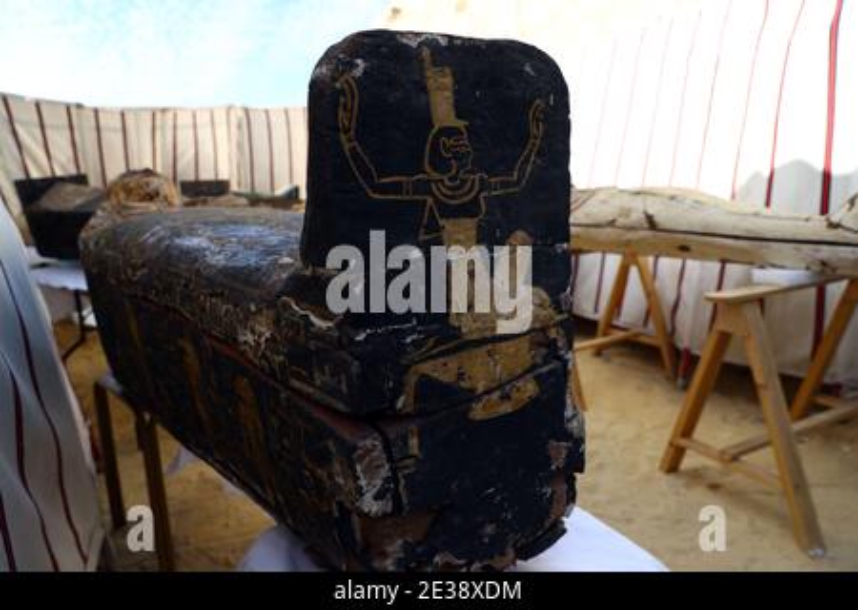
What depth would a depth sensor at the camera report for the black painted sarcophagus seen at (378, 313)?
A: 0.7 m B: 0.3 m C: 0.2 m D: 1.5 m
D
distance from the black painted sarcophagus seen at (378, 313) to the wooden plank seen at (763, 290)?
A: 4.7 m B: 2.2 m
B
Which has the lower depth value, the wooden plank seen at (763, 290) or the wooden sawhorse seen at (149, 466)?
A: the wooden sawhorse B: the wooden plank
A
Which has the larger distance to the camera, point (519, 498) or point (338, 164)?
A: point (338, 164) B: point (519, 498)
B
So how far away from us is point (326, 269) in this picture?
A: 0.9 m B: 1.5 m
B
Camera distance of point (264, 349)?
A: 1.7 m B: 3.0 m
A
